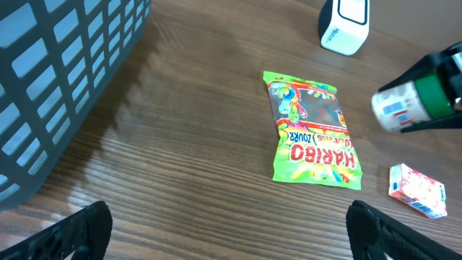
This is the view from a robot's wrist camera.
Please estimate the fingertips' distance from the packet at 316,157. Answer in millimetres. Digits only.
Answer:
251
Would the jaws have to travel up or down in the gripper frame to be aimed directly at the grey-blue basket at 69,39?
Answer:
up
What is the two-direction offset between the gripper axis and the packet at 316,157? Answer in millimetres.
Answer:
115 right, 101 down
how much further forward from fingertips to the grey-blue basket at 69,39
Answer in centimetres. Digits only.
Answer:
11.3
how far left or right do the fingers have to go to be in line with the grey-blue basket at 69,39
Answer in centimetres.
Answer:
12.0 left
